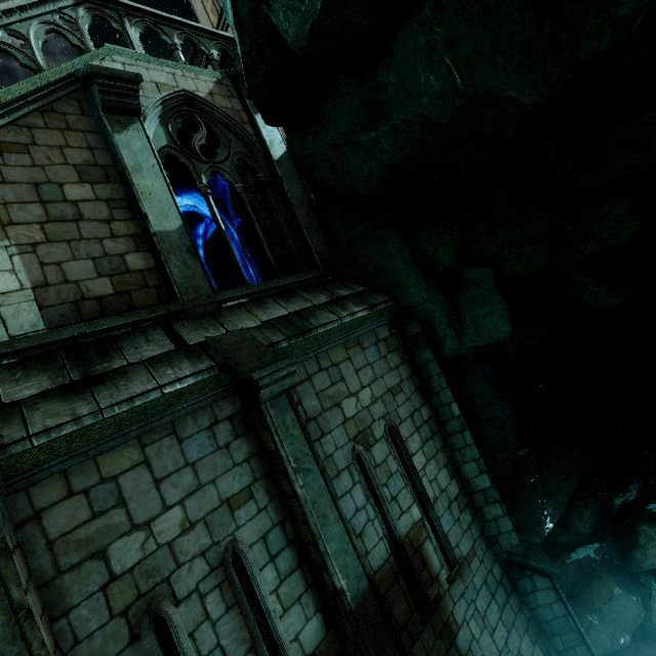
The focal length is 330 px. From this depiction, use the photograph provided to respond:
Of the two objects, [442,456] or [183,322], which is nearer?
[183,322]

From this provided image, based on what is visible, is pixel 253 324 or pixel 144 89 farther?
pixel 144 89

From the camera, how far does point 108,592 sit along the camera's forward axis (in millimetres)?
3453

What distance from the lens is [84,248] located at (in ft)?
17.0

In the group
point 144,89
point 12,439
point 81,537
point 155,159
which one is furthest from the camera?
point 144,89

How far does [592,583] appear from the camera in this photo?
38.6 feet

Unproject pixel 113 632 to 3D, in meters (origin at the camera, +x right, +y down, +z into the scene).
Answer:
(-2.22, 3.15, 3.39)

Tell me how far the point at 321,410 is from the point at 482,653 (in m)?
5.45

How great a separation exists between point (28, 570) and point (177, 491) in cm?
140

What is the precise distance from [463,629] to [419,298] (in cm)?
626

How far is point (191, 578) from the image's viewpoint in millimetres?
3898

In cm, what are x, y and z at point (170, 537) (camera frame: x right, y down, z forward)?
(-187, 249, 390)

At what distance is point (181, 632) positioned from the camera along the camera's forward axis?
3.70 meters

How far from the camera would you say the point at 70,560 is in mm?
3365

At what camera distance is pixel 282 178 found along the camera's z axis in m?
7.58

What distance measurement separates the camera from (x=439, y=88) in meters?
3.51

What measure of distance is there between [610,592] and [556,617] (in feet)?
23.3

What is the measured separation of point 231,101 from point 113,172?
3.50 meters

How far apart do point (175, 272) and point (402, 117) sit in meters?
4.11

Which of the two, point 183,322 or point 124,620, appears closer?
point 124,620

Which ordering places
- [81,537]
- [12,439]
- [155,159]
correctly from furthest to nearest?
[155,159] → [81,537] → [12,439]

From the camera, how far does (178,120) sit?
22.9 feet

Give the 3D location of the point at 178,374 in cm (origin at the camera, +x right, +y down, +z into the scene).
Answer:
(-196, 61, 431)
